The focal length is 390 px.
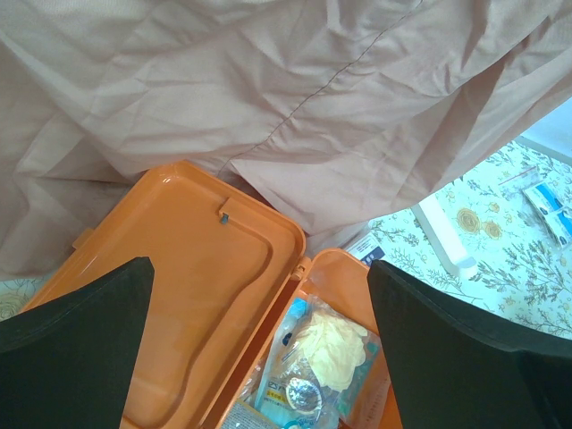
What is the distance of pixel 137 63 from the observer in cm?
21.0

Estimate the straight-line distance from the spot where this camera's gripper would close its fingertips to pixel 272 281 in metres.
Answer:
0.175

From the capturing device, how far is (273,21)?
0.646 ft

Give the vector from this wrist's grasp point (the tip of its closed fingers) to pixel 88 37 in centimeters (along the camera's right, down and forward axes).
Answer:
(-8.9, -10.8, 3.7)

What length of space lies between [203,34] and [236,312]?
0.665 feet

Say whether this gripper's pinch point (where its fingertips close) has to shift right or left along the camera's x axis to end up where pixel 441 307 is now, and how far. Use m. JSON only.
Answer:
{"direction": "right", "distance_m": 0.048}

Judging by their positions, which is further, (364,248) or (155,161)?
(364,248)

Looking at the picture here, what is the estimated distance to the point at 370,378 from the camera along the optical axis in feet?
1.323

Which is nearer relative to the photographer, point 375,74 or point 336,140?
point 375,74

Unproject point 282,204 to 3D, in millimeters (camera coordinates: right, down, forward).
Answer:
(-4, -10, 375)

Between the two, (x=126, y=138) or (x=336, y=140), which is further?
(x=336, y=140)

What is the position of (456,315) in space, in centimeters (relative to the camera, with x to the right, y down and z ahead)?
(4.0, 2.4, 9.2)

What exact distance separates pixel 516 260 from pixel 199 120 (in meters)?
0.492

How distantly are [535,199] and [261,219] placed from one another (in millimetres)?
470

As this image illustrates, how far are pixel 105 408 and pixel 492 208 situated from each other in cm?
58.7

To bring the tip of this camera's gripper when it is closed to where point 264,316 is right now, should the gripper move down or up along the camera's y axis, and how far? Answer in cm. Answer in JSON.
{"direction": "down", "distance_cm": 5.9}

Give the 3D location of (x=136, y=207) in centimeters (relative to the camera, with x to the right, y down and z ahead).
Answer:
(-13.4, -0.6, 33.6)

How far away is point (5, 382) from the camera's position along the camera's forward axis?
0.062m

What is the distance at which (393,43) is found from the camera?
212mm

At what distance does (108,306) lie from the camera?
0.340 ft

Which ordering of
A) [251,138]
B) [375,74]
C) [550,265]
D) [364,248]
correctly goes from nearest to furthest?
[375,74] → [251,138] → [364,248] → [550,265]

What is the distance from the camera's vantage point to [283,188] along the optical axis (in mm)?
365

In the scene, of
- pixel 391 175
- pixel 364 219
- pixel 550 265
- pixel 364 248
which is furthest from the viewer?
pixel 550 265

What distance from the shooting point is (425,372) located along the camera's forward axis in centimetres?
9.9

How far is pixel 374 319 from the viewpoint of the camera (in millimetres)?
414

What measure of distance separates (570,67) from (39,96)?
0.371m

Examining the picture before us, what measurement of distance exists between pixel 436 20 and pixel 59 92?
205 millimetres
